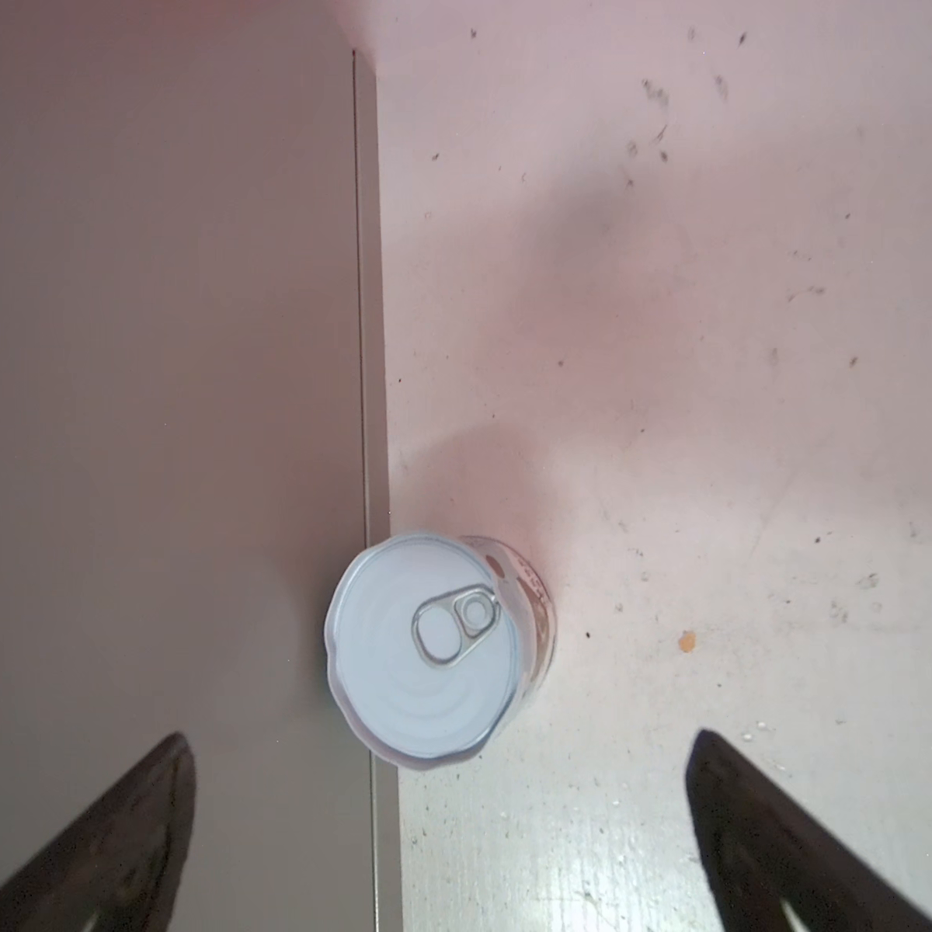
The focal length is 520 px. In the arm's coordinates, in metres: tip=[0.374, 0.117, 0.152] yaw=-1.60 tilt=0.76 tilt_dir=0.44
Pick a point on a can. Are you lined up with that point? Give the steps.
Can: pixel (439, 632)
Spot straight below the gripper: (526, 680)
Offset right in the picture ≈ -0.029 m
Offset up in the picture ≈ 0.013 m
Picture right, in the arm's axes = (cos(yaw), sin(yaw)) = (cos(-1.60), sin(-1.60)) = (-0.029, -1.000)
Picture up, in the arm's axes = (-sin(yaw), cos(yaw)) = (1.000, -0.029)
Move = offset right × picture right + offset up × picture up = -0.029 × (-0.029, -1.000) + 0.013 × (1.000, -0.029) = (0.014, 0.029) m
Target = tip + move = (0.374, 0.117) + (0.014, 0.029) = (0.388, 0.146) m
Length of the move = √(0.014² + 0.029²) = 0.032 m
Lined up (within 0.02 m)? 0.032 ≥ 0.02, so no
